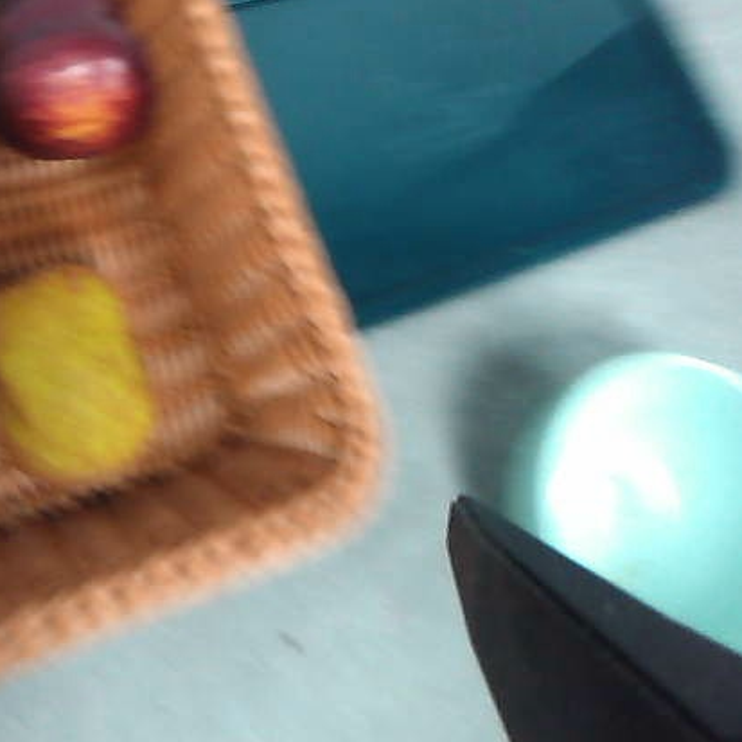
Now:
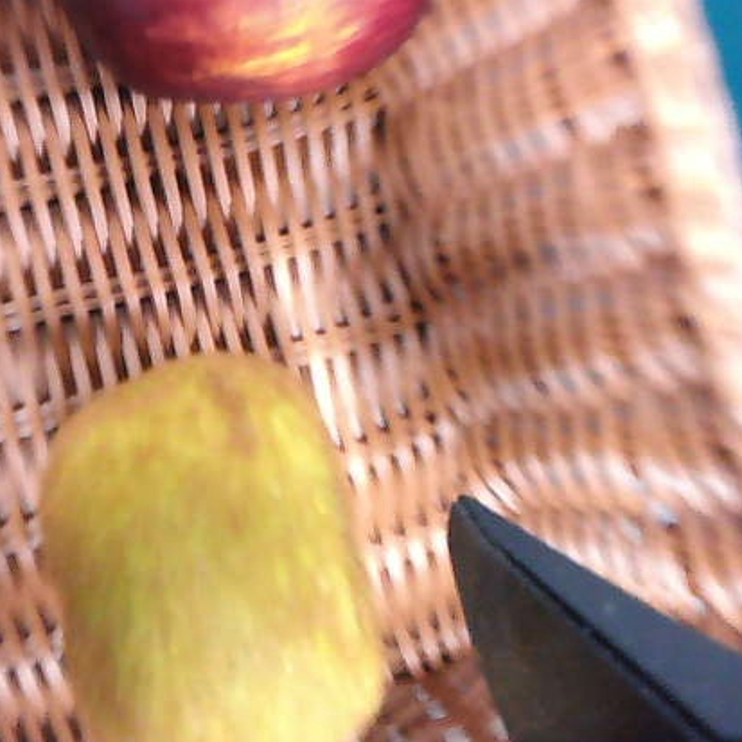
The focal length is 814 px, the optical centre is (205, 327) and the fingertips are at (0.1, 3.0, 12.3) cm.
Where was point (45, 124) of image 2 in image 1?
out of view
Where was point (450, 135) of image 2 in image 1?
[174, 180]
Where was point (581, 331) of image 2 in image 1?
[240, 259]
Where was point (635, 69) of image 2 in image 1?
[234, 131]
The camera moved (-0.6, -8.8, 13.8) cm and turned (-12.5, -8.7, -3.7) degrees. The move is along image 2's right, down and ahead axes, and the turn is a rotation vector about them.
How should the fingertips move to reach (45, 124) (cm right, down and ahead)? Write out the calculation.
In image 1: out of view, so can't triangulate
Estimated depth ≈ 16.6 cm
Right of the camera = (x - centre x) · depth / focal length = (45 - 205) · 16.6 / 814 = -3.3 cm
Down from the camera = (y - centre y) · depth / focal length = (124 - 327) · 16.6 / 814 = -4.1 cm
Offset = (right, down, depth) - fingertips = (-3.3, -4.1, 16.6) - (0.1, 3.0, 12.3) = (-3.4, -7.1, 4.3) cm
Between the fingers? no
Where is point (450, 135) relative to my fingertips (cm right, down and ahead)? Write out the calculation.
In image 1: (174, 180)
Lens distortion: small
With the camera's turn undone = (174, 180) rotated by (12.5, 8.7, 3.7) degrees = (317, -14)
Disparity in y = -14 - 135 = -149 px
Pixels from centre = -14 - 327 = -341 px
Depth = (focal length · move down - pixels from centre · move ahead) / disparity = (814 · (-8.8) - (-341) · 13.8) / (-149) = (-7163.2 - (-4705.8)) / (-149) = -2457.4 / (-149) = 16.5 cm
Right of the camera = (x - centre x) · depth / focal length = (450 - 205) · 16.5 / 814 = 5.0 cm
Down from the camera = (y - centre y) · depth / focal length = (135 - 327) · 16.5 / 814 = -3.9 cm
Offset = (right, down, depth) - fingertips = (5.0, -3.9, 16.5) - (0.1, 3.0, 12.3) = (4.9, -6.9, 4.2) cm
Between the fingers? no
